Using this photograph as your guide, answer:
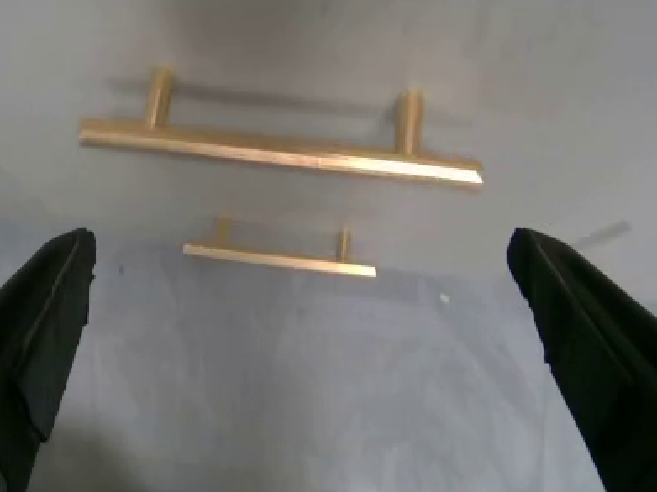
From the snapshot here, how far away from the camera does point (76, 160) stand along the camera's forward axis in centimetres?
30.6

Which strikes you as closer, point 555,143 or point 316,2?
point 316,2

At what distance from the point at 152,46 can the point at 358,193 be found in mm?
157

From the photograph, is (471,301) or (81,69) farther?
(471,301)

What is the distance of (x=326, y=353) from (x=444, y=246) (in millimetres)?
226

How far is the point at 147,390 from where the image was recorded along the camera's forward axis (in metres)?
0.566

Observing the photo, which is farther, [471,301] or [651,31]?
[471,301]

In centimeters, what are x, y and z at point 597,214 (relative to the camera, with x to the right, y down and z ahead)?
(14.6, -1.7, 32.0)

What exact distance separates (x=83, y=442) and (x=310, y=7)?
0.538 m

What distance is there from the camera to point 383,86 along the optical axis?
206 mm

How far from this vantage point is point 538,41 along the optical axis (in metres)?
0.176

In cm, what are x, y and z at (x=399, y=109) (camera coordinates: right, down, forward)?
(2.7, -5.3, 22.0)

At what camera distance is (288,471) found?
558mm

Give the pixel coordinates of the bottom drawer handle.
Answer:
(279, 257)

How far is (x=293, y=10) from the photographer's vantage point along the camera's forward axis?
0.549ft

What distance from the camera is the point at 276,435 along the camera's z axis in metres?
0.566

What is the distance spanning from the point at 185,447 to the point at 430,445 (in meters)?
0.253

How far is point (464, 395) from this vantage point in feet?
1.948
